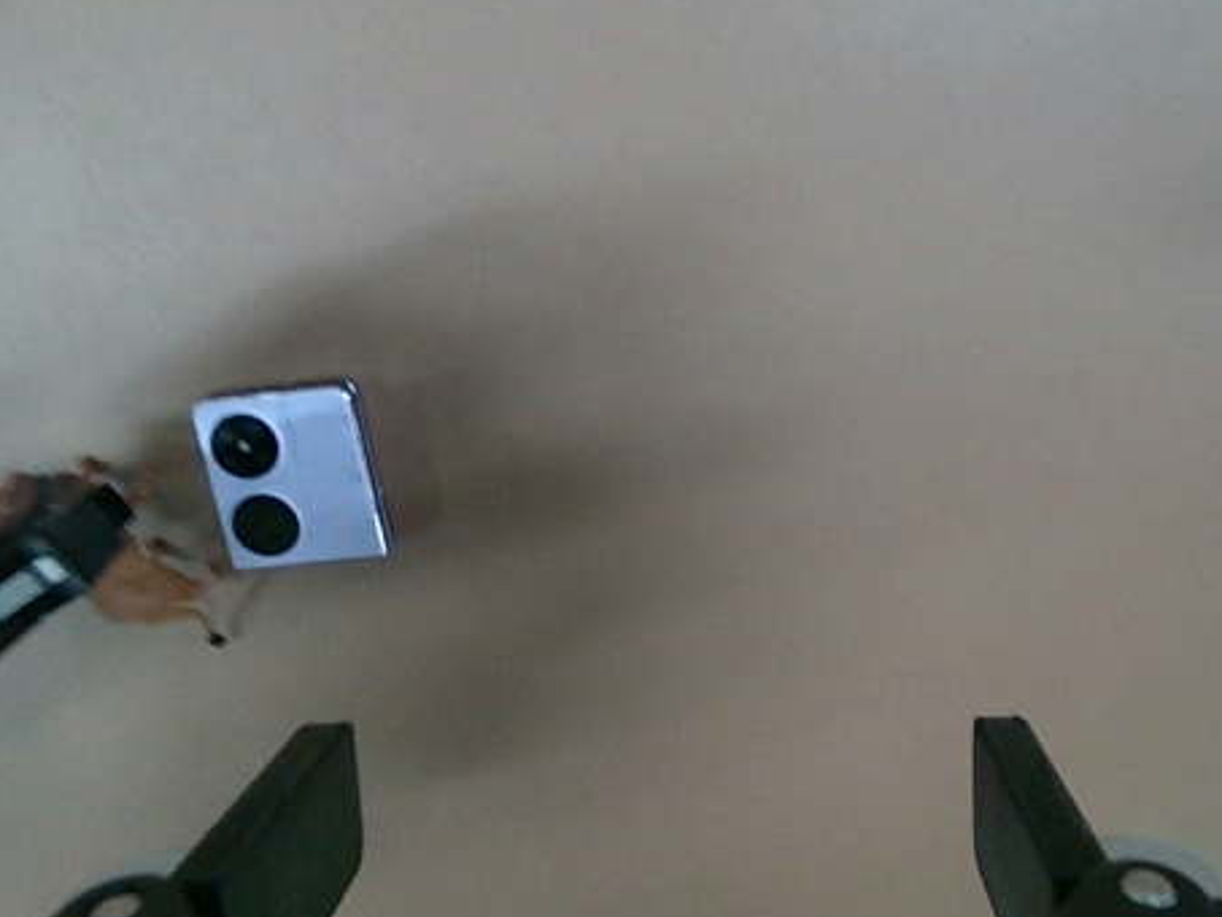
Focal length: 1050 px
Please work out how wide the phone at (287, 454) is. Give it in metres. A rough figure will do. 0.07
